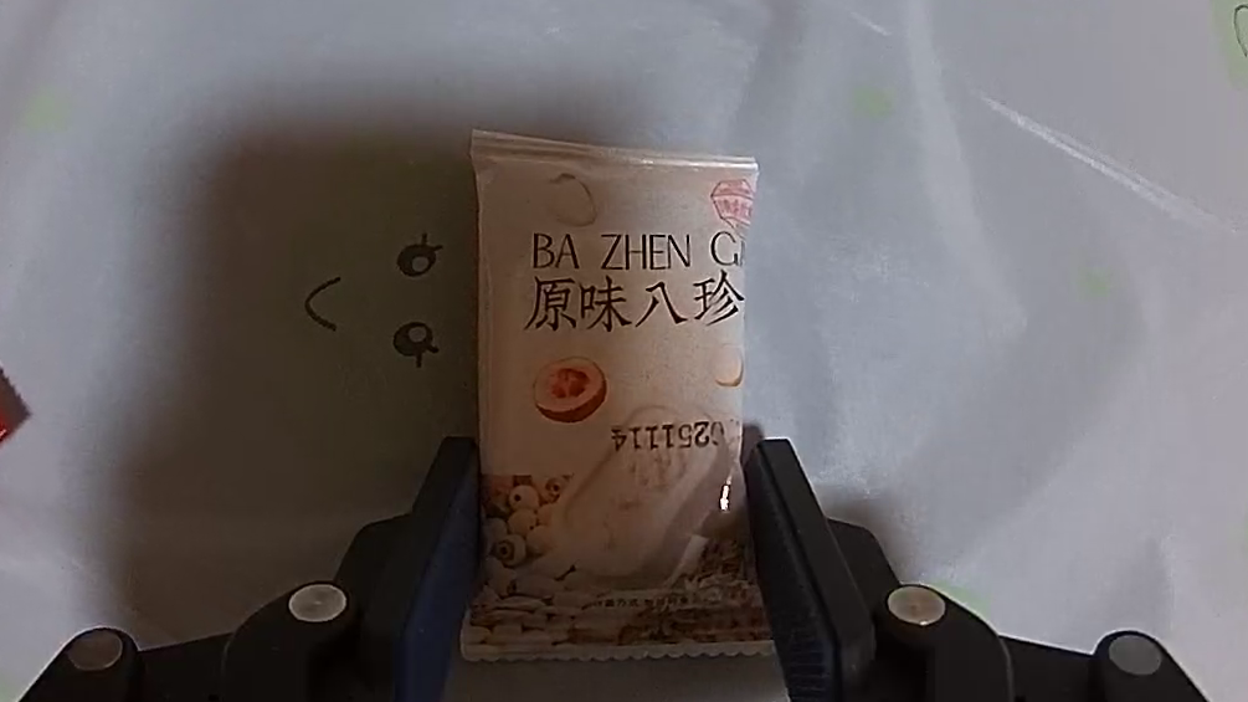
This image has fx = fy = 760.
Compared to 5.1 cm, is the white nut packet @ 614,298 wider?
No
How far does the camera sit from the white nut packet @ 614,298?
11 cm
